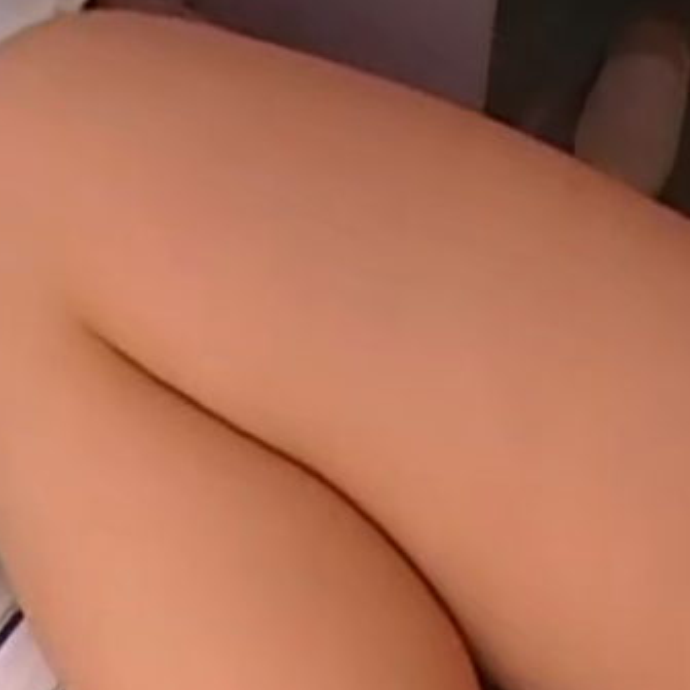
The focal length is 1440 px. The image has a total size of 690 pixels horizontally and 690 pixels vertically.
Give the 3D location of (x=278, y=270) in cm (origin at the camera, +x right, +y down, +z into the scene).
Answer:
(-1.9, -2.0, 40.3)

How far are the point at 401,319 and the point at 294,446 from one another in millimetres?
46

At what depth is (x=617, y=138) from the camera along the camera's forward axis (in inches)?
54.78

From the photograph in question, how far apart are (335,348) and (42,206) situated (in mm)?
88

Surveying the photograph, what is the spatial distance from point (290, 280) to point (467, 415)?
0.062m

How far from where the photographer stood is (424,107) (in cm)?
43.0

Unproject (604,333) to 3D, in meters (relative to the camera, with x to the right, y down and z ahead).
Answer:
(0.072, -0.003, 0.408)

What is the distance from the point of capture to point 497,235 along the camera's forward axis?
16.36 inches

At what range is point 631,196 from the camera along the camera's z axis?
0.427m

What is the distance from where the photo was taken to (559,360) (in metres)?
0.405

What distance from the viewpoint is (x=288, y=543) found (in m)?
0.397

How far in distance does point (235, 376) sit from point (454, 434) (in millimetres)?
63

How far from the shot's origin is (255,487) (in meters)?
0.395

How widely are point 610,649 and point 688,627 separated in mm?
22

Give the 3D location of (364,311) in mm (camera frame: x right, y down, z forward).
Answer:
(5, -9, 405)

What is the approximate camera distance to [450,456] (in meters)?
0.403

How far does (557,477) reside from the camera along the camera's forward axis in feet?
1.317

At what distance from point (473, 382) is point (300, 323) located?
5.1 centimetres
